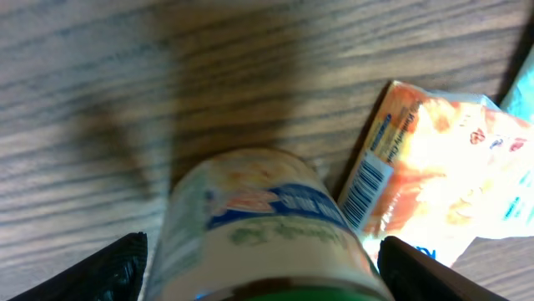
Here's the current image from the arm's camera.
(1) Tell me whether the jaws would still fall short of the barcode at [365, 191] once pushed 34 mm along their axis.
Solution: No.
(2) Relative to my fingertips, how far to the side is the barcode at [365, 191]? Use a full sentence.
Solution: To be in line with the barcode at [365, 191], the fingertips should slide 38 mm to the right.
